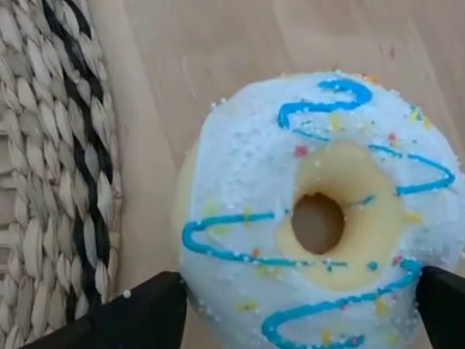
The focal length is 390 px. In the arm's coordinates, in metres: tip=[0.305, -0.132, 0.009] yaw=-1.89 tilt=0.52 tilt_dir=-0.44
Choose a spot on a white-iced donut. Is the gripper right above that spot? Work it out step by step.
White-iced donut: pixel (308, 313)
Going straight down, the gripper lands at: (304, 280)
Gap right in the image ≈ -0.003 m
Gap up in the image ≈ -0.007 m
Image right, in the arm's axes = (cos(yaw), sin(yaw)) = (cos(-1.89), sin(-1.89)) = (-0.314, -0.949)
Image up, in the arm's axes = (-sin(yaw), cos(yaw)) = (0.949, -0.314)
Move = gap right × image right + gap up × image up = -0.003 × (-0.314, -0.949) + (-0.007) × (0.949, -0.314) = (-0.006, 0.005) m
Goal = tip + move = (0.305, -0.132) + (-0.006, 0.005) = (0.299, -0.127) m
Length of the move = √((-0.006)² + 0.005²) = 0.008 m
Lined up (within 0.02 m)? 0.008 < 0.02, so yes
